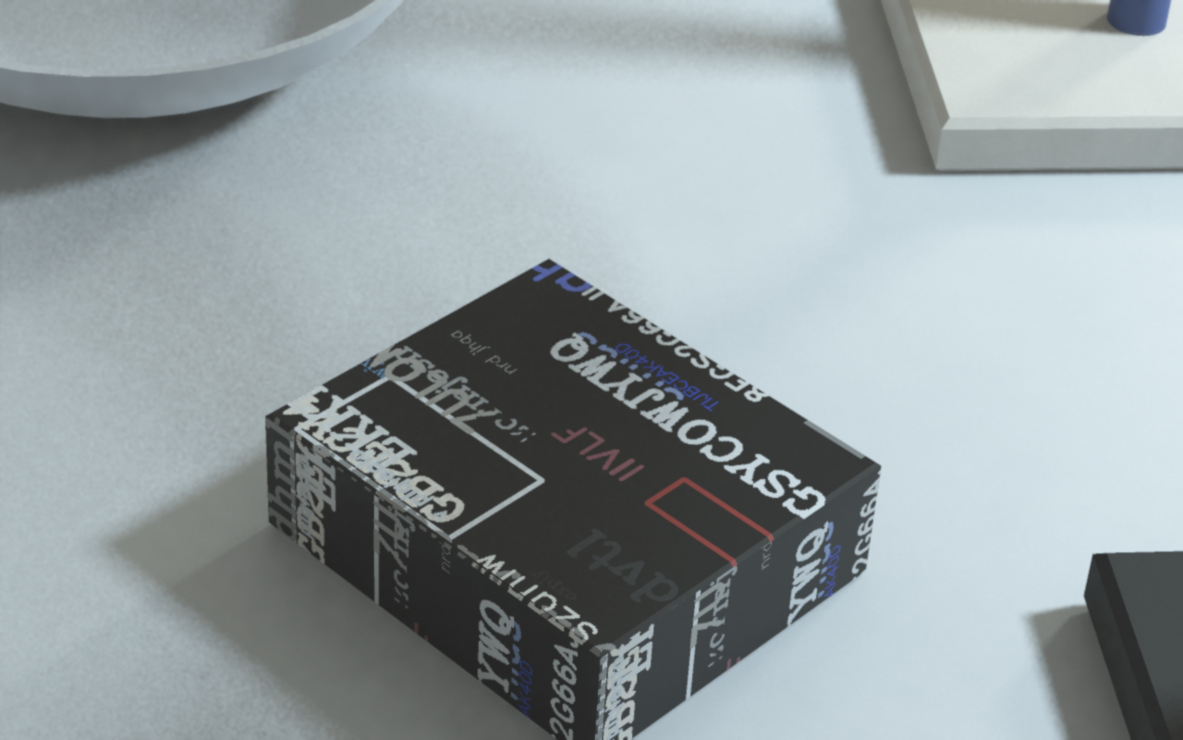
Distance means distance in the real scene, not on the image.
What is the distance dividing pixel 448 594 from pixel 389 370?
0.175 feet

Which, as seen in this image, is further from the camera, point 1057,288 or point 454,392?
point 1057,288

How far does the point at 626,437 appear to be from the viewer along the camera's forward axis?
520 mm

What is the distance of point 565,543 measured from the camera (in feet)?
1.63

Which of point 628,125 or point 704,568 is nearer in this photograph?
point 704,568

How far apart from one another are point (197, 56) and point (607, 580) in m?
0.23

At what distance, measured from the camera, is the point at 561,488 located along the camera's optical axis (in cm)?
50.8

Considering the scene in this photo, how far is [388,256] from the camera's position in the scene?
611 millimetres

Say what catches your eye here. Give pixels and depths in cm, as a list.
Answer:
- box (570,502): 50.5 cm

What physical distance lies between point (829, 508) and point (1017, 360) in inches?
3.85

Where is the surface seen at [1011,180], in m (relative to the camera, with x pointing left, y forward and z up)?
(-0.099, 0.646, 0.045)

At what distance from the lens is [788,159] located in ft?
2.13

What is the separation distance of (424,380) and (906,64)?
197 millimetres

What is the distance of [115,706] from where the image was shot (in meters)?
0.50

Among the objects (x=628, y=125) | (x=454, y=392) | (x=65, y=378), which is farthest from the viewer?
(x=628, y=125)

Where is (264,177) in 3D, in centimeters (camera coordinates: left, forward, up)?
(7.5, 63.3, 4.4)

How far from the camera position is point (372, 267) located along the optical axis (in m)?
0.61

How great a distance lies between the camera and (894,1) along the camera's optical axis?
0.69 meters
